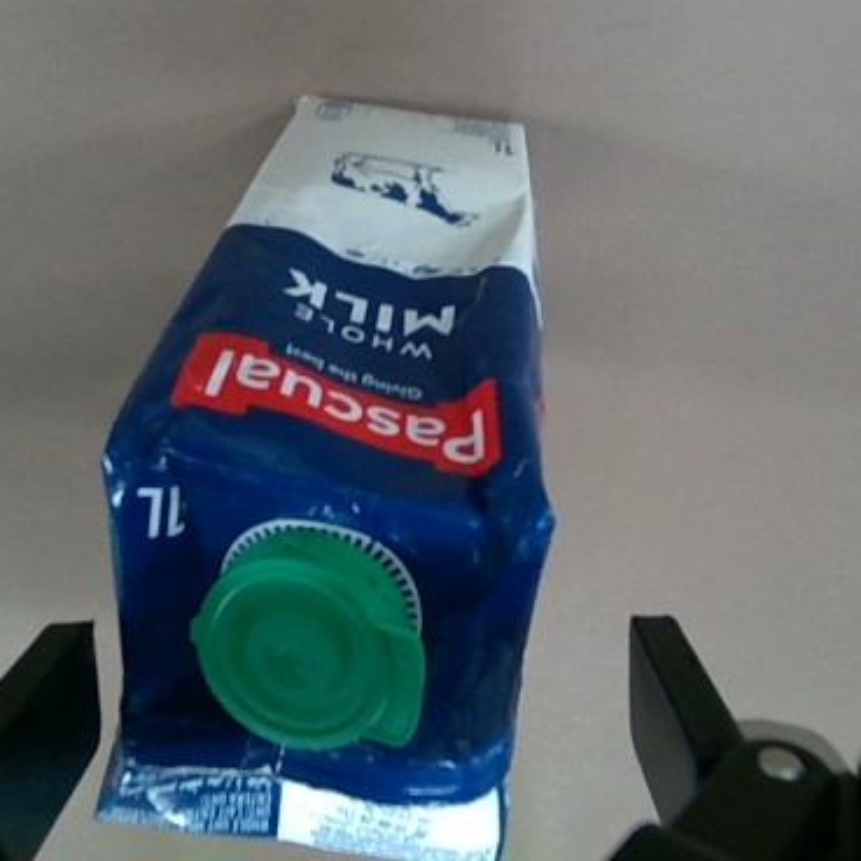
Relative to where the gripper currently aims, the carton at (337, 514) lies zero centimetres to the left and three centimetres up.
